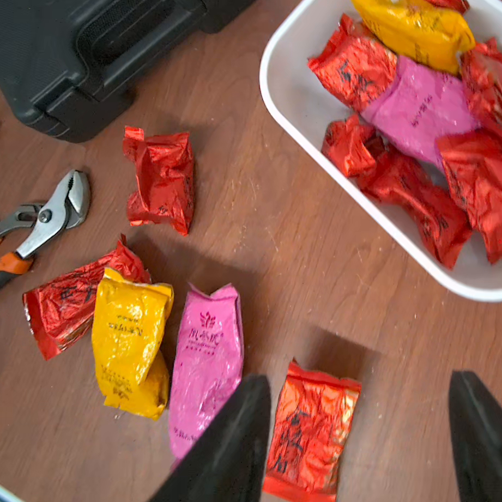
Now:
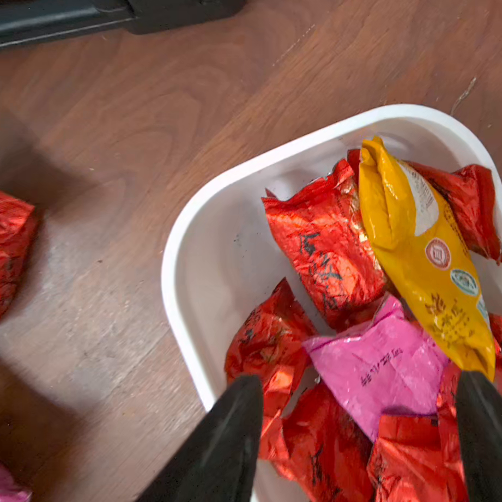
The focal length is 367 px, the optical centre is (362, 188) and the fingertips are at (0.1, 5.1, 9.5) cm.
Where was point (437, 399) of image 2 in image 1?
[472, 113]
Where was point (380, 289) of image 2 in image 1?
[397, 64]
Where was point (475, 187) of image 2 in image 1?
out of view
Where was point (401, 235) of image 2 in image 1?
[382, 4]
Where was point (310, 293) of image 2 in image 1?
[361, 109]
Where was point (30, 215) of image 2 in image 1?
[188, 143]
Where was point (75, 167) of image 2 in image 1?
[203, 122]
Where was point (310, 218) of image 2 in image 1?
[339, 56]
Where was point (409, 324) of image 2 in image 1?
[422, 67]
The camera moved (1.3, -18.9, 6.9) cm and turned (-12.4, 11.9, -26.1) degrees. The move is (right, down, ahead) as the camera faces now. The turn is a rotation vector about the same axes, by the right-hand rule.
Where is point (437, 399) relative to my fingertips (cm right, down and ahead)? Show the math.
Same point in image 1: (472, 113)
Lens distortion: small
With the camera's turn undone = (472, 113) rotated by (12.4, -11.9, 26.1) degrees = (438, 75)
Disparity in y = 75 - 399 = -324 px
Pixels from centre = 75 - 188 = -113 px
Depth = (focal length × move down - pixels from centre × move ahead) / disparity = (367 × (-18.9) - (-113) × 6.9) / (-324) = (-6936.3 - (-779.7)) / (-324) = -6156.6 / (-324) = 19.0 cm
Right of the camera ≈ 3.9 cm
Down from the camera ≈ 10.2 cm
From the fingertips = (right, down, depth) - fingertips = (3.9, 10.2, 19.0) - (0.1, 5.1, 9.5) = (3.8, 5.1, 9.5) cm
Between the fingers? no
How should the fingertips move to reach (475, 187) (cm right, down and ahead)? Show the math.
Same point in image 1: out of view, so can't triangulate
Estimated depth ≈ 18.5 cm
Right of the camera = (x - centre x) × depth / focal length = (475 - 362) × 18.5 / 367 = 5.7 cm
Down from the camera = (y - centre y) × depth / focal length = (187 - 188) × 18.5 / 367 = -0.1 cm
From the fingertips = (right, down, depth) - fingertips = (5.7, -0.1, 18.5) - (0.1, 5.1, 9.5) = (5.6, -5.2, 9.0) cm
Between the fingers? no
